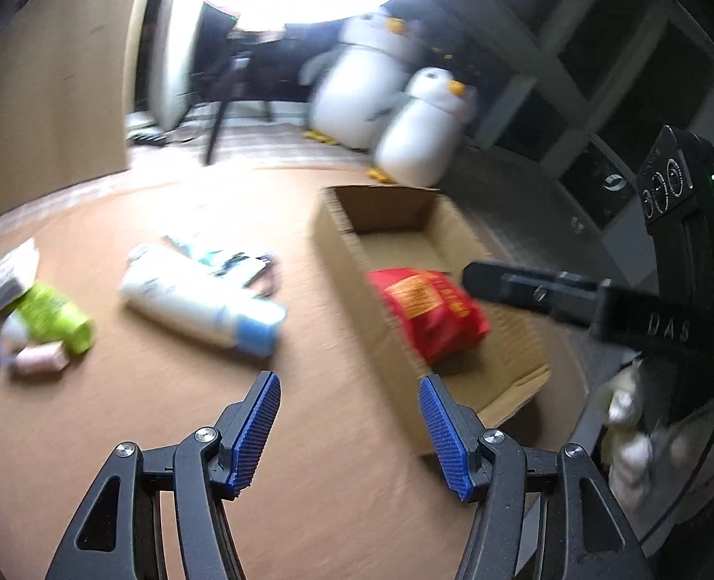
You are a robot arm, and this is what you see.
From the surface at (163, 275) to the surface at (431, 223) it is 32.0 centimeters.
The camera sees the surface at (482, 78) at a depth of 62.2 centimeters.
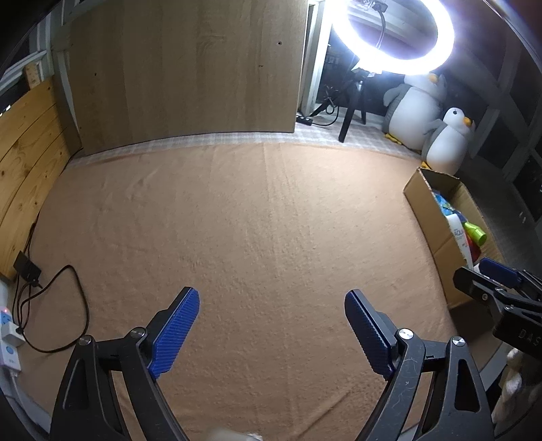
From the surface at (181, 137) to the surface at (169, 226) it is 25.0 centimeters.
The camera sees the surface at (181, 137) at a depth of 40.4 centimeters.
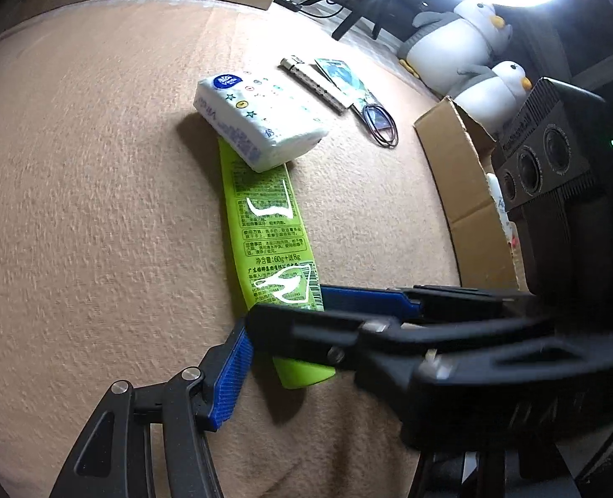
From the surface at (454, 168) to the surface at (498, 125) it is 28.8 centimeters.
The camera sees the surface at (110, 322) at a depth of 9.1 centimeters.
